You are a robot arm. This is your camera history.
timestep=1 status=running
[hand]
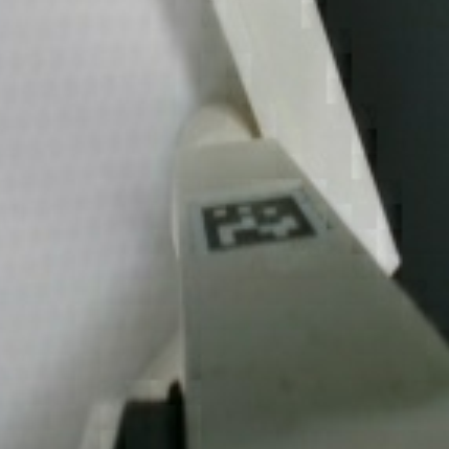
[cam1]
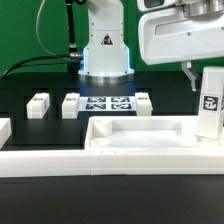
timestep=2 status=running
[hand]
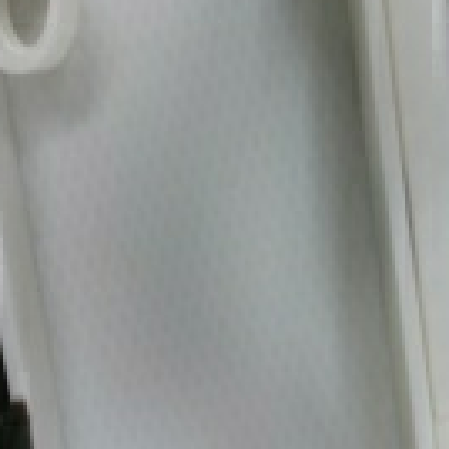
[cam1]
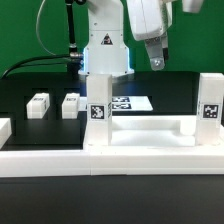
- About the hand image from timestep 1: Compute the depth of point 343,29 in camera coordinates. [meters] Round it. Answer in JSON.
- {"result_m": 0.18}
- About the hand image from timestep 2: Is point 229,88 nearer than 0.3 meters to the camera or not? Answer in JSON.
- {"result": true}
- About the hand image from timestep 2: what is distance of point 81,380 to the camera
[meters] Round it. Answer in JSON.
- {"result_m": 0.23}
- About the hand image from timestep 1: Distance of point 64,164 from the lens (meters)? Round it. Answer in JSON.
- {"result_m": 0.18}
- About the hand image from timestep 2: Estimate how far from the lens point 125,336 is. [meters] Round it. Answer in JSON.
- {"result_m": 0.23}
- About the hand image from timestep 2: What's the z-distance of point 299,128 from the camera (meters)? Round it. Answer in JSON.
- {"result_m": 0.22}
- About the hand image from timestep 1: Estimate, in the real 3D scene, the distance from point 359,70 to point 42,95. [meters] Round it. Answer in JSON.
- {"result_m": 0.12}
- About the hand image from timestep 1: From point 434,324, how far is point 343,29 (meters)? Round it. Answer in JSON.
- {"result_m": 0.08}
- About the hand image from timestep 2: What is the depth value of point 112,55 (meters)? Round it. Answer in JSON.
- {"result_m": 0.21}
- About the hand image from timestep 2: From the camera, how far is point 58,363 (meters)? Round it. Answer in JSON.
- {"result_m": 0.23}
